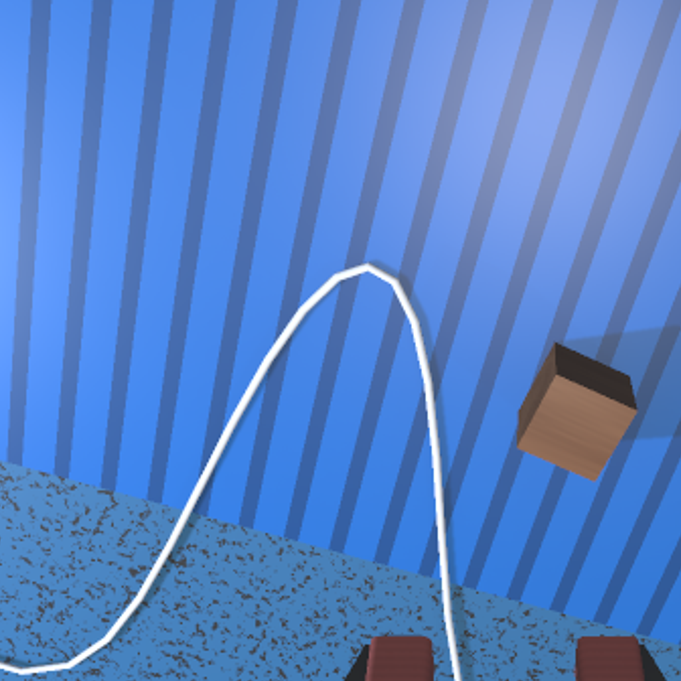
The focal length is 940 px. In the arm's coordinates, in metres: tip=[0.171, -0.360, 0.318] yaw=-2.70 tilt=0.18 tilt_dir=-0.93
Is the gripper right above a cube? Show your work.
Cube: pixel (576, 412)
Spot straight below the gripper: (524, 239)
Offset right in the image ≈ 0.019 m
Offset up in the image ≈ -0.053 m
Image right, in the arm's axes = (cos(yaw), sin(yaw)) = (cos(-2.70), sin(-2.70)) = (-0.904, -0.427)
Image up, in the arm's axes = (-sin(yaw), cos(yaw)) = (0.427, -0.904)
Move = offset right × image right + offset up × image up = 0.019 × (-0.904, -0.427) + (-0.053) × (0.427, -0.904) = (-0.040, 0.040) m
Target = tip + move = (0.171, -0.360) + (-0.040, 0.040) = (0.131, -0.320) m
Distance to move = √((-0.040)² + 0.040²) = 0.057 m
Lined up (within 0.02 m)? 0.057 ≥ 0.02, so no
